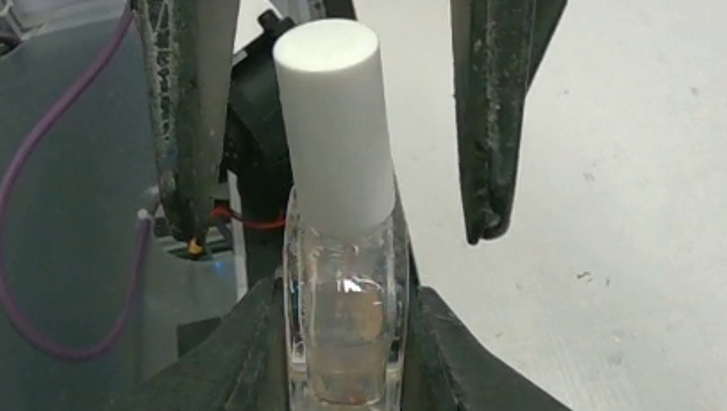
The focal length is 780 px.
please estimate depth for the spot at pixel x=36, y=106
Approximately 69.2 centimetres.
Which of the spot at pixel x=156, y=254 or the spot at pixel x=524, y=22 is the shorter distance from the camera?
The spot at pixel x=524, y=22, by the look of it.
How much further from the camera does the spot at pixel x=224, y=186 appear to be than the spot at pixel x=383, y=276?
45.3 centimetres farther.
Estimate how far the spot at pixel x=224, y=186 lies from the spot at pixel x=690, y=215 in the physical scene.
approx 33.4 centimetres
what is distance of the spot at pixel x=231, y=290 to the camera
Around 55.2 centimetres.
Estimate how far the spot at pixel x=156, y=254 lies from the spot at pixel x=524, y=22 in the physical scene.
I get 50.5 centimetres.
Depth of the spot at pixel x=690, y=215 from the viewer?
Roughly 53.9 centimetres.
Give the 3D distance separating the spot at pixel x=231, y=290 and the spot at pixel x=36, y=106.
About 28.5 centimetres.
